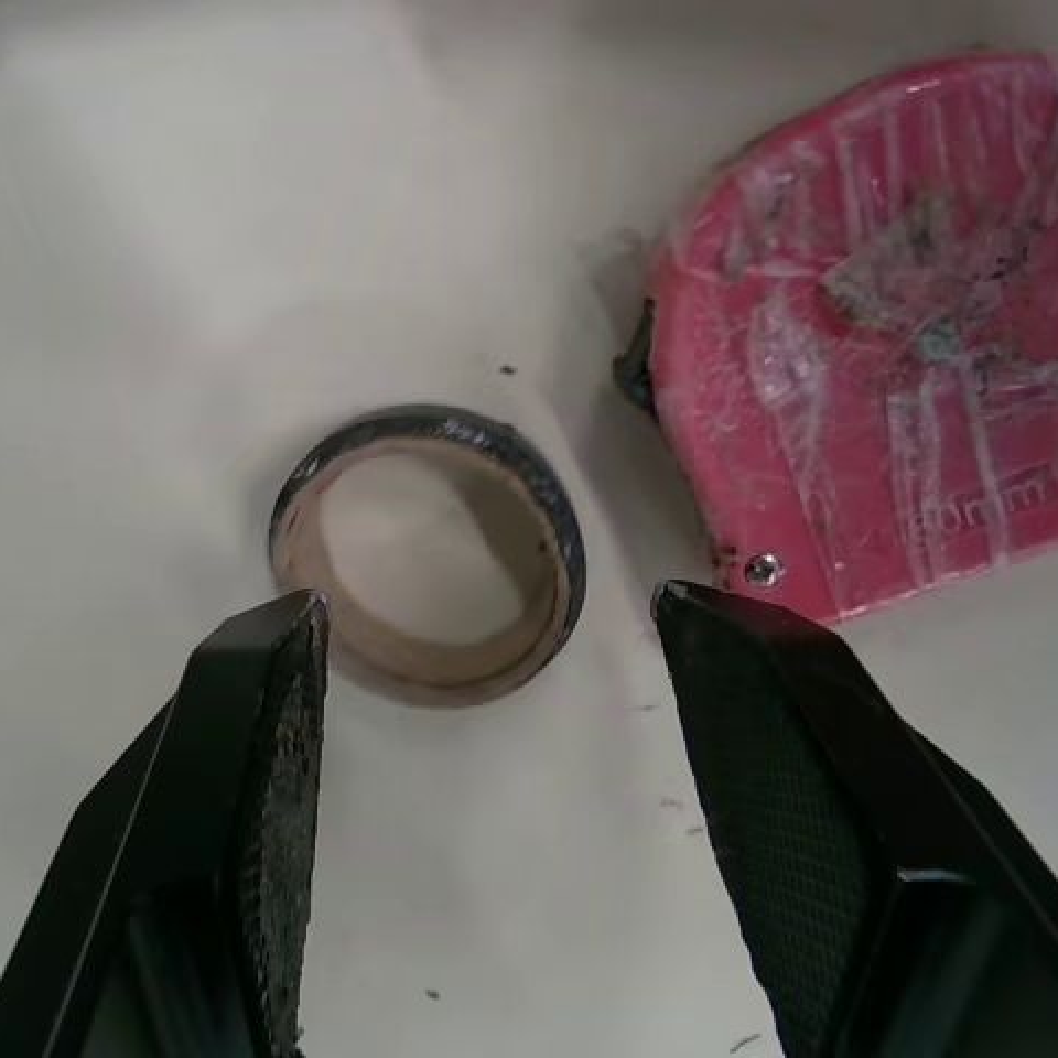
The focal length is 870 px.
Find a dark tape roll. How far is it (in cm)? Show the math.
Location: (400, 662)
Endpoints: (343, 426), (526, 680)
Size in the image = √((526 - 343)² + (680 - 426)²) = 313 px
Physical size ≈ 4.2 cm
Depth = focal length × physical size / size in the image = 870 × 4.2 / 313 = 11.7 cm
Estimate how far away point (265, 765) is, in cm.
6.9
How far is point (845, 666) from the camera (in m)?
0.083
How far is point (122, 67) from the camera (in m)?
0.100
